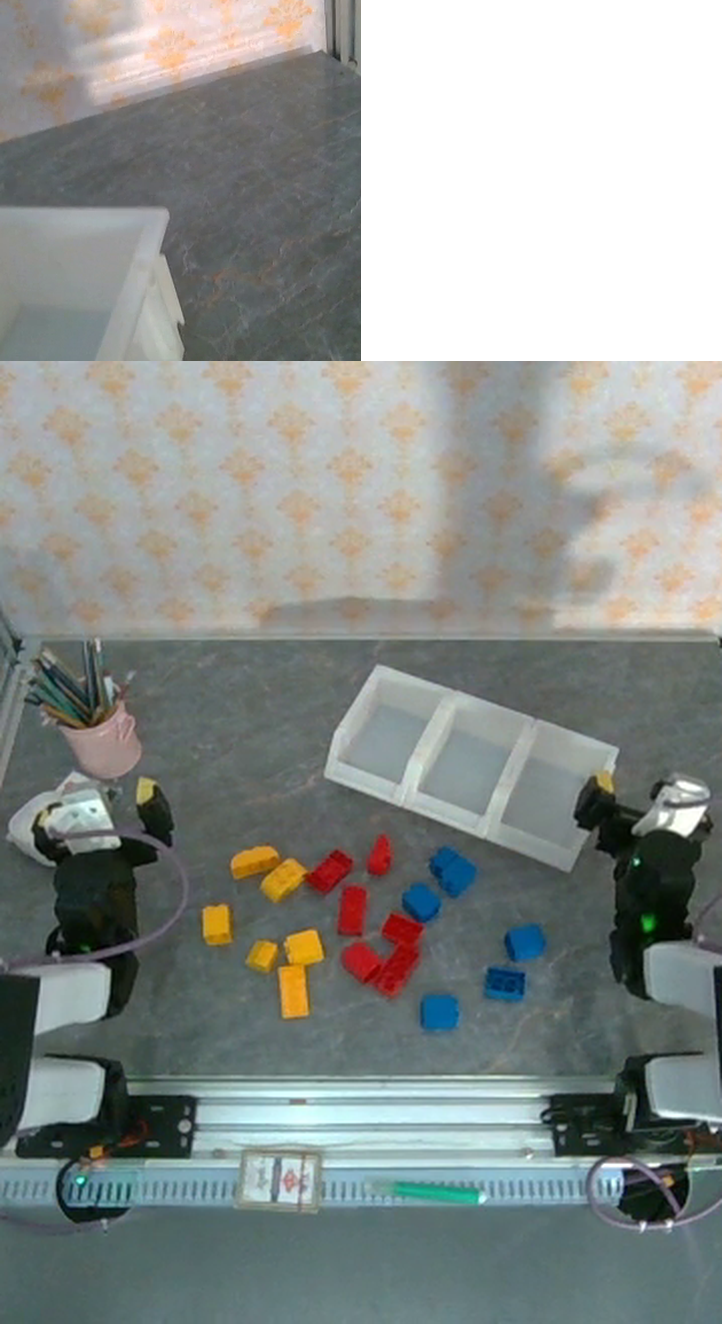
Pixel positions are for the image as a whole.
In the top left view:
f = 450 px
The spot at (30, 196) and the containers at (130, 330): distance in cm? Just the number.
24.8

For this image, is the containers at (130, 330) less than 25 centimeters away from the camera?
Yes

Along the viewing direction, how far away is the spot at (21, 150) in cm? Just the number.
45.6

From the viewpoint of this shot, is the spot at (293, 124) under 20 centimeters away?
No

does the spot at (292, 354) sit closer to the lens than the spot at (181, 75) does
Yes

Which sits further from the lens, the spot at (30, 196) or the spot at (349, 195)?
spot at (30, 196)

